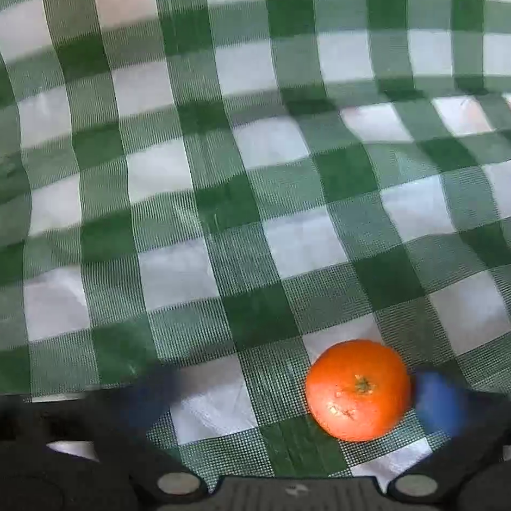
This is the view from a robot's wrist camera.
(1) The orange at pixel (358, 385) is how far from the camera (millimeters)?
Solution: Approximately 127 mm.
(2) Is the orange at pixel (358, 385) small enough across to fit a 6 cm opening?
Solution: yes
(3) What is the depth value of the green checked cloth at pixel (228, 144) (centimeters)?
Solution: Estimated at 19.6 cm.
